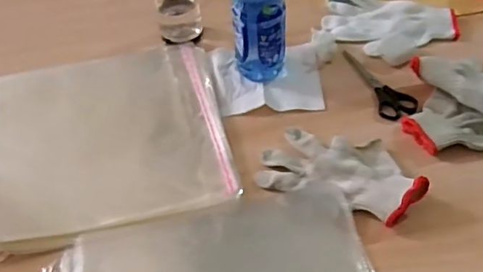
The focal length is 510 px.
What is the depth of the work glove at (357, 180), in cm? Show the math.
Edge pixels: (265, 150), (422, 198)
Physical size ≈ 19.2 cm
Size in the image = √((422 − 265)² + (198 − 150)²) = 164 px
Distance = focal length × physical size / size in the image = 510 × 19.2 / 164 = 59.7 cm
